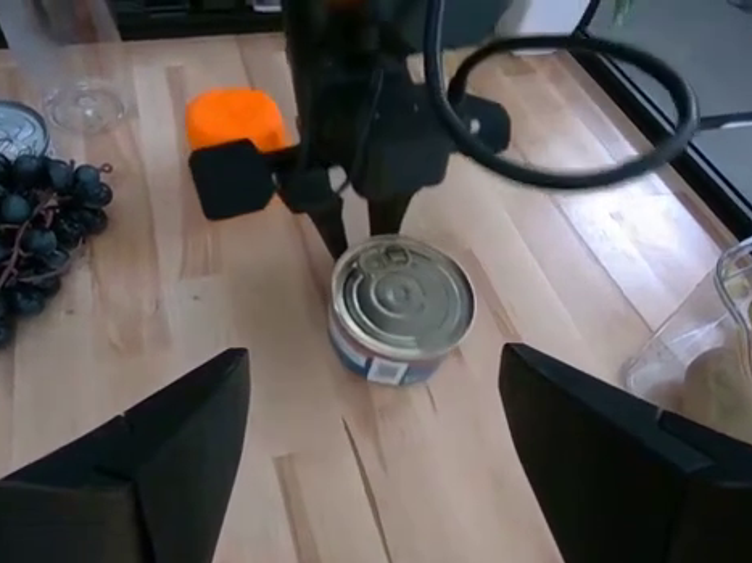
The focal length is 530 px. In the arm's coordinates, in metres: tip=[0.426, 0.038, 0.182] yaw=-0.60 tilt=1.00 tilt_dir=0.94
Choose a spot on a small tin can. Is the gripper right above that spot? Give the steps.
Small tin can: pixel (401, 311)
Where the gripper would land: (338, 546)
Error right in the image: about 0.030 m
Error up in the image: about 0.104 m
Image right, in the arm's axes = (cos(yaw), sin(yaw)) = (cos(-0.60), sin(-0.60)) = (0.825, -0.565)
Image up, in the arm's axes = (-sin(yaw), cos(yaw)) = (0.565, 0.825)
Move = error right * image right + error up * image up = 0.030 * (0.825, -0.565) + 0.104 * (0.565, 0.825) = (0.084, 0.069) m
Target = tip + move = (0.426, 0.038) + (0.084, 0.069) = (0.510, 0.107) m
Distance to move = sqrt(0.084^2 + 0.069^2) = 0.109 m
Lined up (within 0.02 m)? 0.109 >= 0.02, so no
